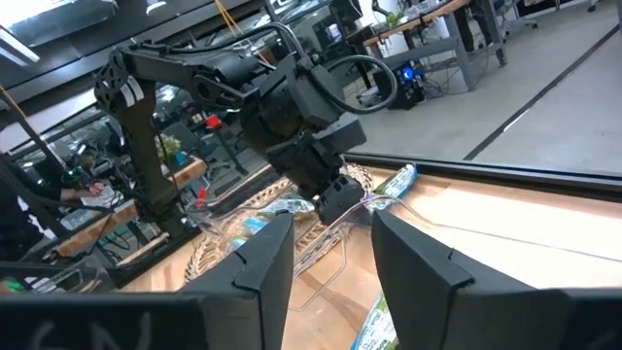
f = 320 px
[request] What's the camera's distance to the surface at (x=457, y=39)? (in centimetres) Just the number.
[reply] 314.7
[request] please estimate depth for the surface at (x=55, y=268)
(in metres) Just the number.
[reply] 0.615
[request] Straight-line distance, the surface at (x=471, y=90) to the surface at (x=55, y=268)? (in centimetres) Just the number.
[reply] 355.0
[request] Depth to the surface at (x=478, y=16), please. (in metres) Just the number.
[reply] 3.427
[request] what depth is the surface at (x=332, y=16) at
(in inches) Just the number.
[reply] 171.5
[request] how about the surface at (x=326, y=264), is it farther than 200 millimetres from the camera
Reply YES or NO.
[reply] YES.
